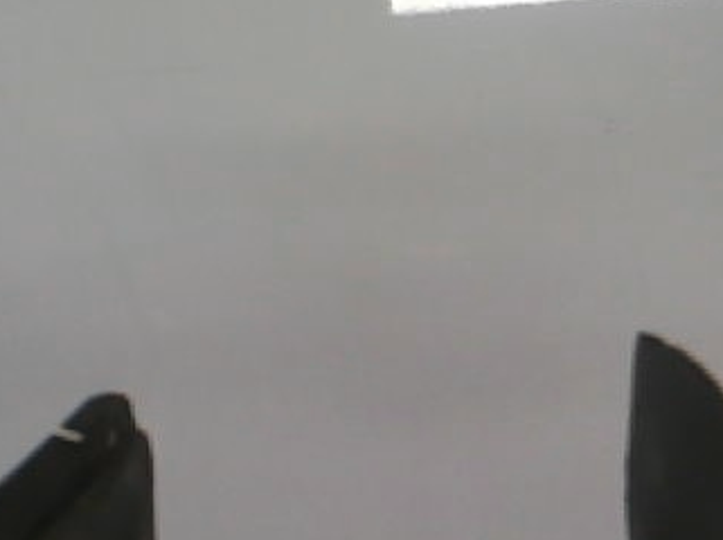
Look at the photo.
the surface at (577, 424) distance to camera:
39.5 cm
the surface at (528, 397) range from camera:
39.5 cm
depth of the surface at (426, 158):
38.1 cm
the surface at (417, 151) depth value:
38.1 cm
spatial distance the surface at (584, 271) to the surface at (426, 158):
6.7 cm
the surface at (438, 313) depth from viewpoint:
39.2 cm
